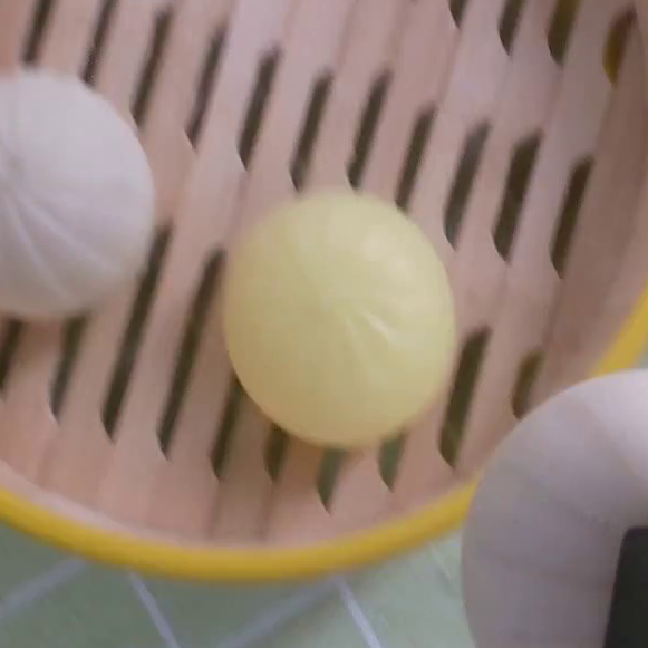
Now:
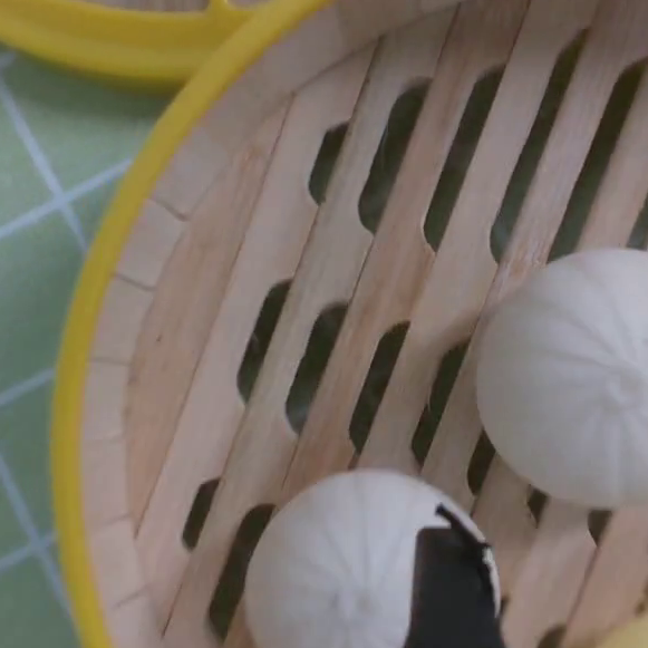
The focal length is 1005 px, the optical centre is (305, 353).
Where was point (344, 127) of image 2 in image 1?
out of view
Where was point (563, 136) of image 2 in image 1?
out of view
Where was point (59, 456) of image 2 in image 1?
out of view
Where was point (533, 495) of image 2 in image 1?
[190, 121]
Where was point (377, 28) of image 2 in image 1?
out of view
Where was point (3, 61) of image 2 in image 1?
out of view
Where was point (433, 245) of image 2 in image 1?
out of view
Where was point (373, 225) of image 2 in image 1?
out of view
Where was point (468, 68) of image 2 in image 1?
out of view
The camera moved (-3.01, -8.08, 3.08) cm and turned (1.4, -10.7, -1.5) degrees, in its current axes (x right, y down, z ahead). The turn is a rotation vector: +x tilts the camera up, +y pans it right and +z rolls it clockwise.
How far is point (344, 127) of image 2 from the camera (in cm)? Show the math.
In image 1: out of view, so can't triangulate
Estimated depth ~ 22.3 cm
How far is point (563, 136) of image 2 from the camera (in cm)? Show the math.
In image 1: out of view, so can't triangulate
Estimated depth ~ 21.7 cm
